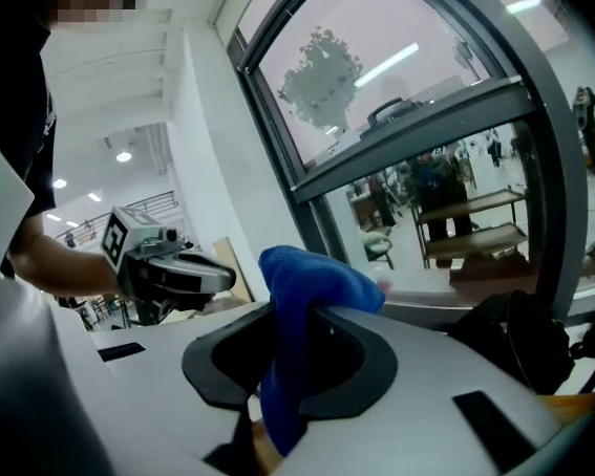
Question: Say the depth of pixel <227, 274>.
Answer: 17.3 cm.

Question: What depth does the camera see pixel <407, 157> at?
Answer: 35.0 cm.

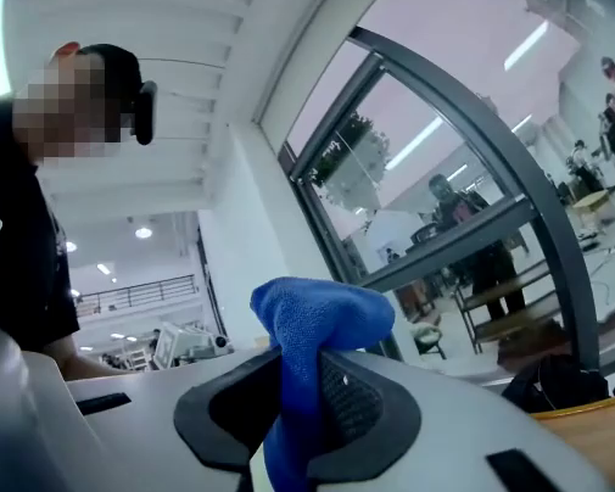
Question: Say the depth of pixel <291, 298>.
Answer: 10.2 cm.

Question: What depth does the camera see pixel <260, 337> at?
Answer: 138.9 cm.

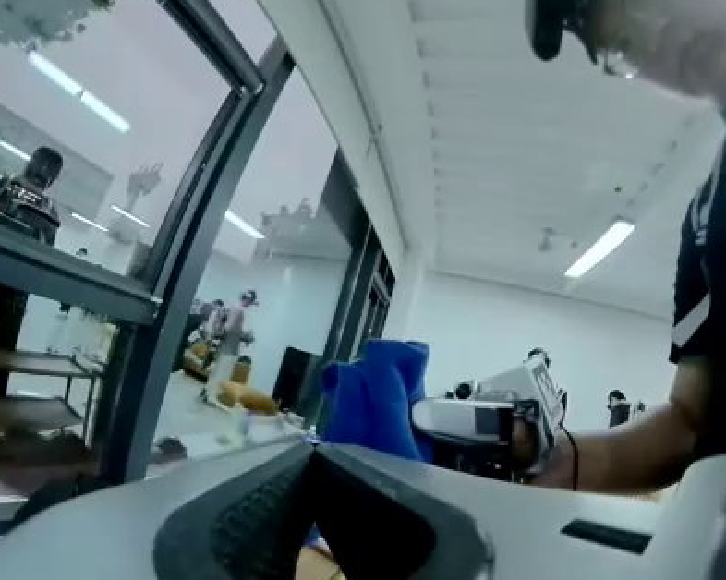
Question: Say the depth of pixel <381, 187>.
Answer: 216.5 cm.

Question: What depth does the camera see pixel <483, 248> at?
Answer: 355.5 cm.

